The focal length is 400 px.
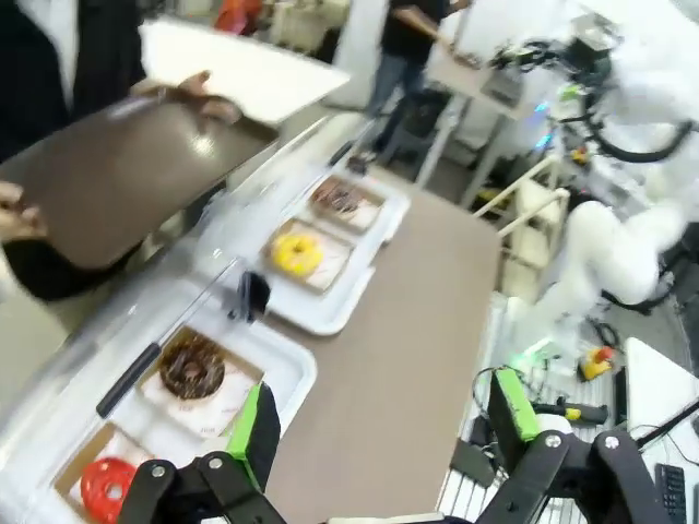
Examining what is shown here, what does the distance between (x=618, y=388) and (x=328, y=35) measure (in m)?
3.66

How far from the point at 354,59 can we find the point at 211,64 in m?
1.73

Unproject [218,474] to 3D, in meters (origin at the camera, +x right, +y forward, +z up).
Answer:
(-0.033, 0.088, -0.053)

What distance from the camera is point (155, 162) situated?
0.50 meters

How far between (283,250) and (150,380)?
0.32 metres

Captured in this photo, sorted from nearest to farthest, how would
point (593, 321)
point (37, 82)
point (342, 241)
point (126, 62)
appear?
point (37, 82) → point (126, 62) → point (342, 241) → point (593, 321)

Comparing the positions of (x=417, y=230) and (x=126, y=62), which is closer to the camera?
(x=126, y=62)

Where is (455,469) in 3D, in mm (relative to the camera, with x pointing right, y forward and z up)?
(208, 678, -393)

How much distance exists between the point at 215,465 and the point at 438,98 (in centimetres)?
261.2

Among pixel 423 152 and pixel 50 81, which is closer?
pixel 50 81

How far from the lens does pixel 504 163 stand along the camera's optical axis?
8.538 feet

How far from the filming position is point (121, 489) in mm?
370

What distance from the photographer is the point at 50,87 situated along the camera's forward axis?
42.3 centimetres

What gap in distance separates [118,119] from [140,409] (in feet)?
1.46

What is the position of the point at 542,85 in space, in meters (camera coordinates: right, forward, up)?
(1.267, 2.189, 1.185)

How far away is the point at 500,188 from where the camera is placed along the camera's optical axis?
254.2 centimetres

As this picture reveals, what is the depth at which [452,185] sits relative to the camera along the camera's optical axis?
2.68 meters

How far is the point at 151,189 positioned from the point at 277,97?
0.84 m

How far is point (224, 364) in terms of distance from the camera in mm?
543

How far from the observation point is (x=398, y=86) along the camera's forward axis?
2.21 metres

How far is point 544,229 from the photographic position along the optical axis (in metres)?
2.02

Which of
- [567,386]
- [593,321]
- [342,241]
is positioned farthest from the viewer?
[593,321]

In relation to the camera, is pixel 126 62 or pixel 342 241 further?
pixel 342 241
